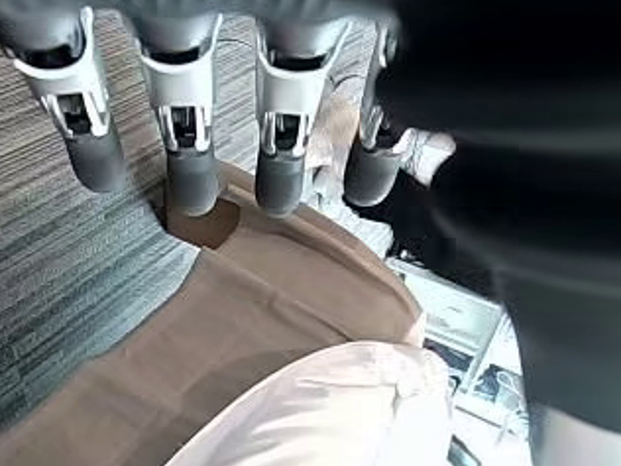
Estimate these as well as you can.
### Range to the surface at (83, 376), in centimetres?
Maybe 69.4 centimetres.

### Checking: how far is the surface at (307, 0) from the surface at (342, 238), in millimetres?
Approximately 865 millimetres.

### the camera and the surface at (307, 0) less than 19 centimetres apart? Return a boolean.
True

